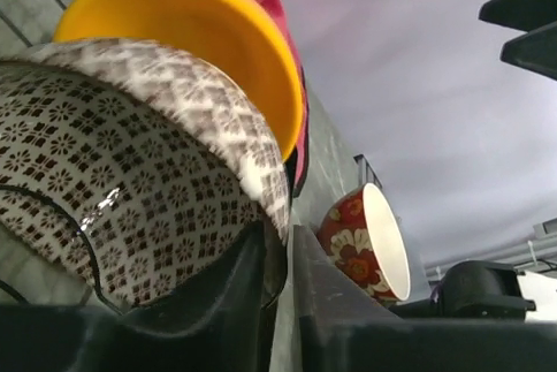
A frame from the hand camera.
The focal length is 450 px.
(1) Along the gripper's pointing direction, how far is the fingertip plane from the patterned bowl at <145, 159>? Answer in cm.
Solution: approx. 3.7 centimeters
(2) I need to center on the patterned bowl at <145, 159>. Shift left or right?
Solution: left
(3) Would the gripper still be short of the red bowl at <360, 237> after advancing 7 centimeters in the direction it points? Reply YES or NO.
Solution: YES
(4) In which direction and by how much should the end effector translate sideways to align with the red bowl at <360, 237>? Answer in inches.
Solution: right by 2.3 inches
